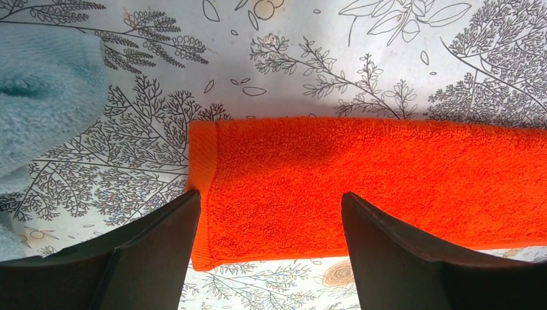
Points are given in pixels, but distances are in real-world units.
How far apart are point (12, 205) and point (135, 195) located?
61 mm

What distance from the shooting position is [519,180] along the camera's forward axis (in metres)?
0.203

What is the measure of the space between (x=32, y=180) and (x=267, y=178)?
120mm

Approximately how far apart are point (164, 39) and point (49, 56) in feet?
0.135

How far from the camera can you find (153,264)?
92 millimetres

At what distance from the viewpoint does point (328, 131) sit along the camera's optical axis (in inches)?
5.92

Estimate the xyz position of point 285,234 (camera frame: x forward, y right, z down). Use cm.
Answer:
(19.5, 0.8, 5.3)

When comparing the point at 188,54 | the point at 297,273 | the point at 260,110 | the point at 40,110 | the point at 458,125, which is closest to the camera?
the point at 40,110

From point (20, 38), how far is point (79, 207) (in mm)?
93

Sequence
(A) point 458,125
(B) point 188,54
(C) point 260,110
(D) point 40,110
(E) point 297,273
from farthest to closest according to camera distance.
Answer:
(E) point 297,273
(A) point 458,125
(C) point 260,110
(B) point 188,54
(D) point 40,110

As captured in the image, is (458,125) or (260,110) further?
(458,125)

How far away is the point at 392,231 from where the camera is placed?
0.091m

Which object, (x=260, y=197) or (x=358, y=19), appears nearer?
(x=358, y=19)

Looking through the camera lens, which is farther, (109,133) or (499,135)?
(499,135)

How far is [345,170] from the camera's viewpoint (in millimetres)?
169

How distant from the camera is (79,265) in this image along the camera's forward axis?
5.8cm

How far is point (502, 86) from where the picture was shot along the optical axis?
16.6cm

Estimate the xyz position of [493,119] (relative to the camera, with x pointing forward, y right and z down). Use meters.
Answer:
(0.180, 0.137, -0.022)

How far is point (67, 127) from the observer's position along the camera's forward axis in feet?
0.334

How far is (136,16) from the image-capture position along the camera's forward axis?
0.114 m

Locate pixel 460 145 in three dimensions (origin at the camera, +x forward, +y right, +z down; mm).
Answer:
(172, 111, -6)

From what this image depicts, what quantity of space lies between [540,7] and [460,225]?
6.00 inches

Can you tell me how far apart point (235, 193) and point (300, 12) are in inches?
3.87
